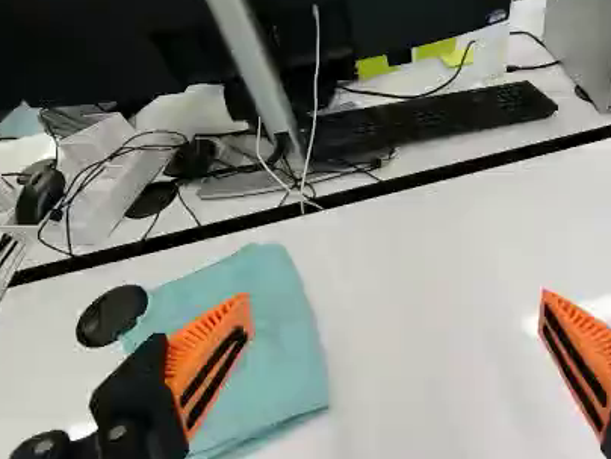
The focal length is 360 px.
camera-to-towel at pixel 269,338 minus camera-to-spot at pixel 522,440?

13.2 cm

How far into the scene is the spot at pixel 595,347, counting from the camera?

11.3 cm

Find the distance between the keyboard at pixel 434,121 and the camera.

57.7 cm

